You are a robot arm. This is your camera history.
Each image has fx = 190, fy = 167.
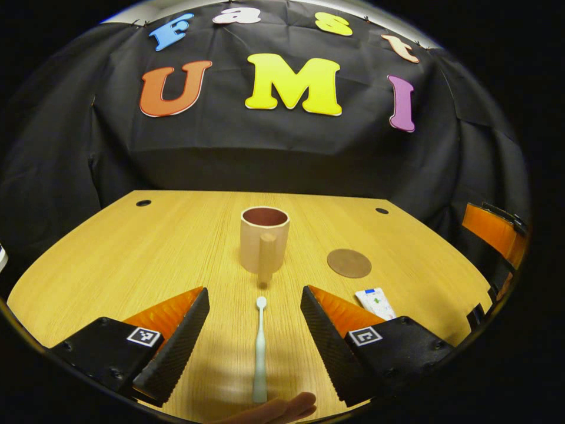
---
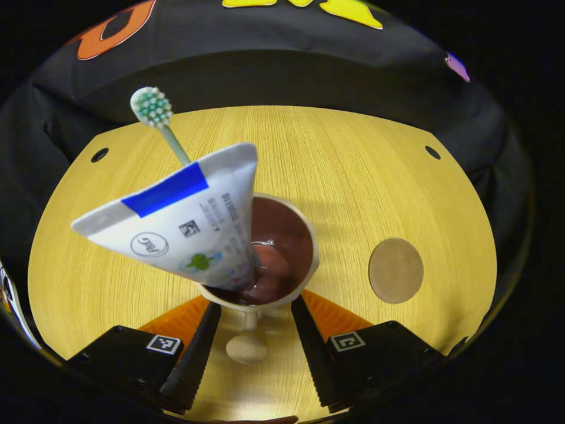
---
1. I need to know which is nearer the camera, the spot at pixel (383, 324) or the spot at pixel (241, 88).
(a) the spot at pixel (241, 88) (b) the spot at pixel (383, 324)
(b)
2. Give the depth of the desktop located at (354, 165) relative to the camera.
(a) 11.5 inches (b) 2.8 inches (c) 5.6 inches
(a)
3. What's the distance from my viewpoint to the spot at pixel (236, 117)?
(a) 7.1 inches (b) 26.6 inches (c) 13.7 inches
(c)
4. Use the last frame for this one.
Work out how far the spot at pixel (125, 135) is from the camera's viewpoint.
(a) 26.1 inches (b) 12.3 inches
(b)
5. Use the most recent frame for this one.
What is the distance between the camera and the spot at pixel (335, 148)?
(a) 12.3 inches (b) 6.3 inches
(a)
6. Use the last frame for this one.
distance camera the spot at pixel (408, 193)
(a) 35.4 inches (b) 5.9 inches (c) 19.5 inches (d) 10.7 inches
(d)
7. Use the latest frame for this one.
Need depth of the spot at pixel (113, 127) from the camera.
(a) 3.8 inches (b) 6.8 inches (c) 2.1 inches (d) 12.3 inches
(d)
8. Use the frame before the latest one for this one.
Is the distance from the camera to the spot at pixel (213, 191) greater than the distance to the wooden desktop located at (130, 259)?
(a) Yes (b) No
(a)
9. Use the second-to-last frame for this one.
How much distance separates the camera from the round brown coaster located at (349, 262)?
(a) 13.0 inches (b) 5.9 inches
(a)
